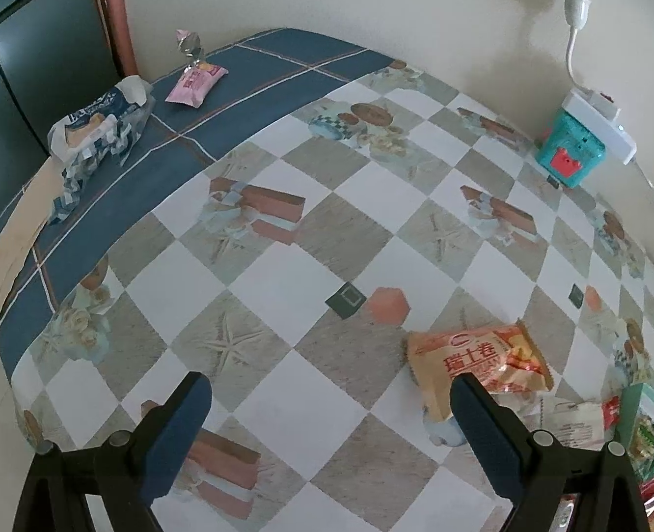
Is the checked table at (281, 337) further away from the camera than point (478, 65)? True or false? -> false
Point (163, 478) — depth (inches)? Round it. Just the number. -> 2
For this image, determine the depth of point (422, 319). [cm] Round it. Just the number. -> 21
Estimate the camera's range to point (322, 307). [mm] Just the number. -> 214
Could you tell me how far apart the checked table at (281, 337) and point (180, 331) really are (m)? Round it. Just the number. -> 0.08
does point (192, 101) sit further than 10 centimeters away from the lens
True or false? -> true
